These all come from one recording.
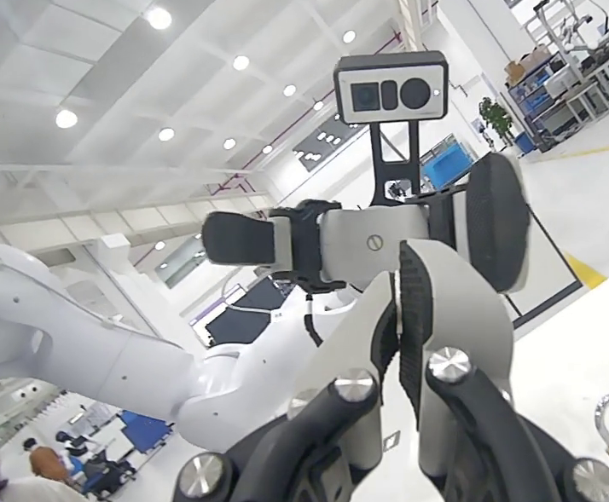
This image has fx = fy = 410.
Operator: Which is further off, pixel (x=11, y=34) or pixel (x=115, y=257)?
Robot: Pixel (x=115, y=257) sits farther back.
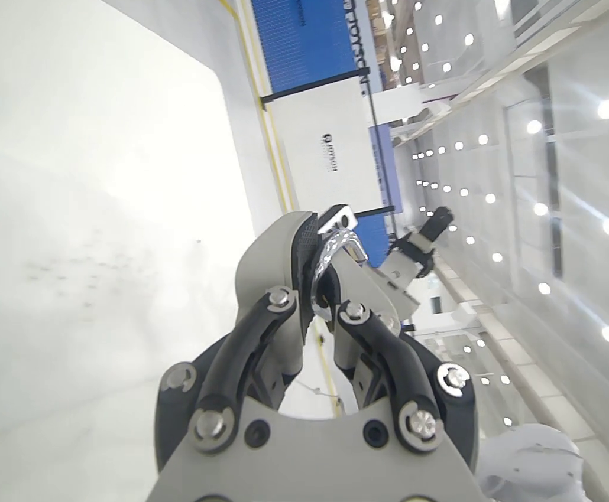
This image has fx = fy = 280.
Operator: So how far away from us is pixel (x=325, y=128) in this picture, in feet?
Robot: That's 9.5 feet.
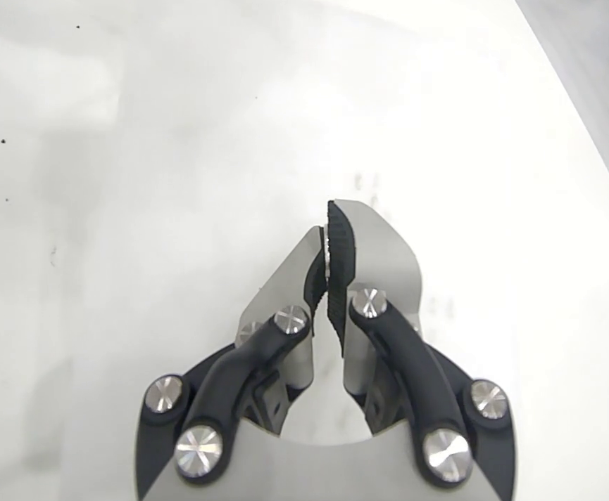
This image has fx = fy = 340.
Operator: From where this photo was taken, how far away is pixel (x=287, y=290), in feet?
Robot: About 0.3 feet.
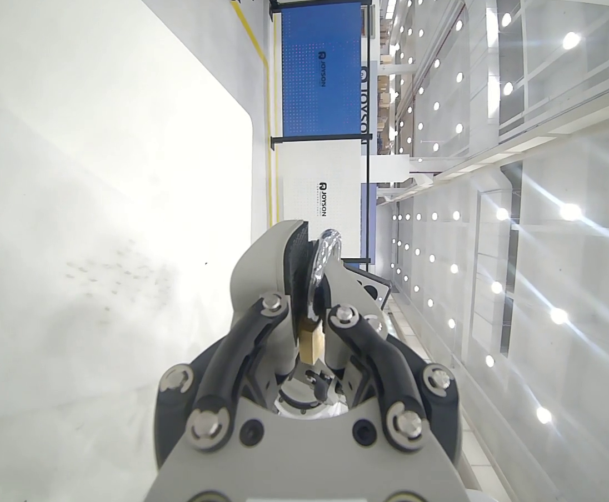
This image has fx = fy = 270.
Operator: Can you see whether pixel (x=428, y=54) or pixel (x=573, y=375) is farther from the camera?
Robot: Pixel (x=428, y=54) is further.
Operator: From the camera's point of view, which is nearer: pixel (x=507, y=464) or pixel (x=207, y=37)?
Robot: That's pixel (x=207, y=37).
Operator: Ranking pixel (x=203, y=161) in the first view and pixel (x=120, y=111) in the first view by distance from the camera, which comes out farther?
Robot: Pixel (x=203, y=161) in the first view is the more distant one.
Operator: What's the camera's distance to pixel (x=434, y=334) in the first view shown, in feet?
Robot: That's 0.3 feet.
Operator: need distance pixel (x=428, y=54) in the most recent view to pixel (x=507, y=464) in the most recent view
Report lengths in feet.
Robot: About 27.4 feet apart.
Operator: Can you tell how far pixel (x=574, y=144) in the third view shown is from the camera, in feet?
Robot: 1.0 feet or so.
